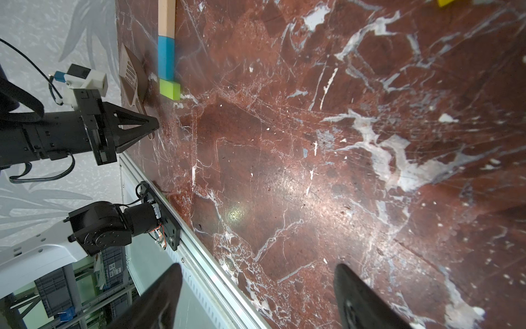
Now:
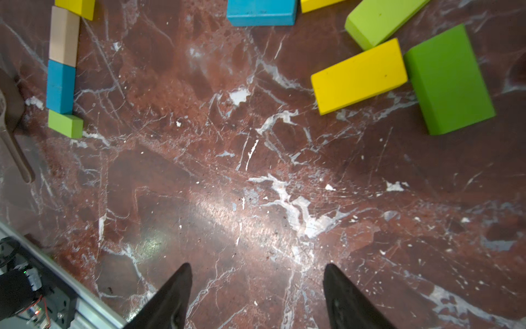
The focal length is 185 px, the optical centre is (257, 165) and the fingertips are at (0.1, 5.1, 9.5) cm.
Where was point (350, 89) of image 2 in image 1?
out of view
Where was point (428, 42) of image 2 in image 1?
out of view
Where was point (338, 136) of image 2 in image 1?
[473, 33]
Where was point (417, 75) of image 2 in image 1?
out of view
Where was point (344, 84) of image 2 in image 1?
out of view
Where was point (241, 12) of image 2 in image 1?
out of view
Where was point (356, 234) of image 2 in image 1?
[493, 188]
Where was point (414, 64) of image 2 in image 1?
out of view
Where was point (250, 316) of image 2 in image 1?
[318, 273]
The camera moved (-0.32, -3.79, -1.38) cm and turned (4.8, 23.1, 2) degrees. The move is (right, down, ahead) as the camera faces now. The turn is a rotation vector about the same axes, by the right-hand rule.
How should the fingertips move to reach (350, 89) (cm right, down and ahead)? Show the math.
Match in image 1: out of view, so can't triangulate
Depth ~ 14.2 cm
Right of the camera ~ 7.2 cm
Down from the camera ~ -5.4 cm
Offset = (right, down, depth) - fingertips = (7.2, -5.4, 14.2) - (0.1, 5.1, 9.5) = (7.1, -10.5, 4.7) cm
If I closed now, would that point be between the fingertips? no
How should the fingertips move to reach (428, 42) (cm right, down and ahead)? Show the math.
Match in image 1: out of view, so can't triangulate
Depth ~ 12.5 cm
Right of the camera ~ 11.6 cm
Down from the camera ~ -7.8 cm
Offset = (right, down, depth) - fingertips = (11.6, -7.8, 12.5) - (0.1, 5.1, 9.5) = (11.5, -12.9, 3.0) cm
If I closed now, would that point be between the fingertips? no
